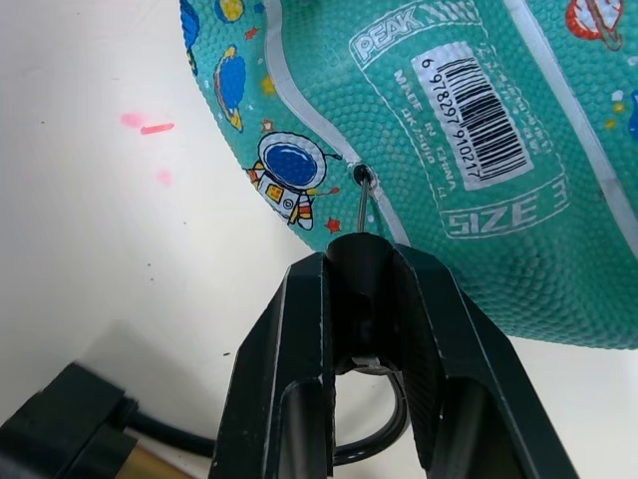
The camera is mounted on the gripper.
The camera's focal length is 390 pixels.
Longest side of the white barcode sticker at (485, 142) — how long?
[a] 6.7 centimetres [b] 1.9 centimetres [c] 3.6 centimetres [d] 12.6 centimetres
[c]
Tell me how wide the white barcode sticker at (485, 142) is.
1.5 centimetres
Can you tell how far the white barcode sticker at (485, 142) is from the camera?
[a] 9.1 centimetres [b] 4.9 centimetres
[a]
